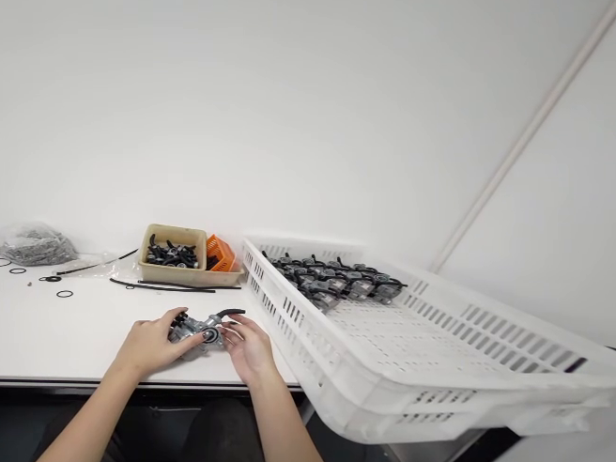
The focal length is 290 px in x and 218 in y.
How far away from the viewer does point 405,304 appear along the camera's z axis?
0.84 metres

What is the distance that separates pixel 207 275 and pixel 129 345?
31.5cm

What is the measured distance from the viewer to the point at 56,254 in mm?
530

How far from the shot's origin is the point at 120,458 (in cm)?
39.0

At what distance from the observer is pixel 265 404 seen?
330 millimetres

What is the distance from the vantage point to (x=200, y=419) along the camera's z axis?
54.6 cm

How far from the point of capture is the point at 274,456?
287mm

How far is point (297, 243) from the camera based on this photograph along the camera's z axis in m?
0.89

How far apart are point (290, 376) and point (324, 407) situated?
0.07 metres

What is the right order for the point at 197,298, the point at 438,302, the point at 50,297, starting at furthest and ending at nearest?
the point at 438,302, the point at 197,298, the point at 50,297

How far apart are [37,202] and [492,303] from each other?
3.904 ft

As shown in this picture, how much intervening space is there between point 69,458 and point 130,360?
0.412 ft

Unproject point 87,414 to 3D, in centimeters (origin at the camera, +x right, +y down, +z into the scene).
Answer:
(-21.7, 25.0, 22.2)

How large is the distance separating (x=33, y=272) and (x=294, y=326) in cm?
55.6

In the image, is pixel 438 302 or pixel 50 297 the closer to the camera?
pixel 50 297

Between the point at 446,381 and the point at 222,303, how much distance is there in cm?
41.0

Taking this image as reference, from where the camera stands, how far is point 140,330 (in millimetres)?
334

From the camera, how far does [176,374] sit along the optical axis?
337mm

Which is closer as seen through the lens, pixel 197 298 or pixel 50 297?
pixel 50 297

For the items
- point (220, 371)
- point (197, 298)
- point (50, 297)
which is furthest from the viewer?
point (197, 298)

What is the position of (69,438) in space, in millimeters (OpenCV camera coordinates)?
(-220, 265, 198)

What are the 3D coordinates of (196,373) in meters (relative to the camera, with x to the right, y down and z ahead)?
(-0.145, 0.260, 0.352)

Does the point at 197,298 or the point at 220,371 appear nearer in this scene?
the point at 220,371
